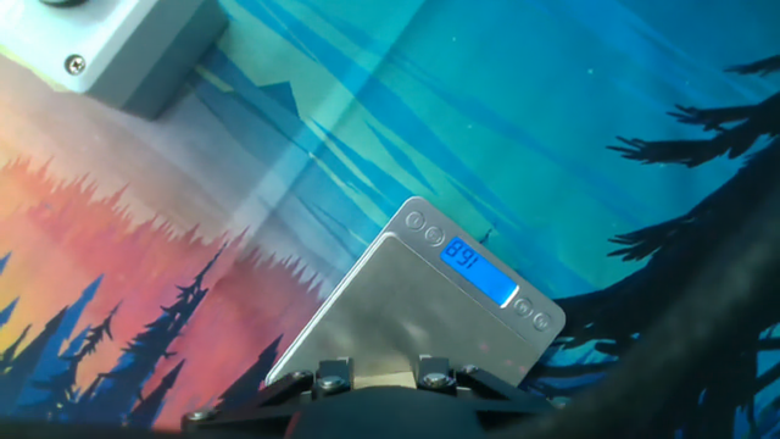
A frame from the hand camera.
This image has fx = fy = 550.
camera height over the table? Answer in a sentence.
The camera is 11.2 in above the table.

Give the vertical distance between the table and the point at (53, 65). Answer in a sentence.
Measured up from the table, the point at (53, 65) is at 2.8 in.

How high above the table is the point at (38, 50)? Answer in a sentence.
Measured up from the table, the point at (38, 50) is at 2.8 in.

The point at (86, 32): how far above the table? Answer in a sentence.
The point at (86, 32) is 2.8 in above the table.

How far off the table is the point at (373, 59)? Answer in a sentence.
Measured up from the table, the point at (373, 59) is at 0.0 in.

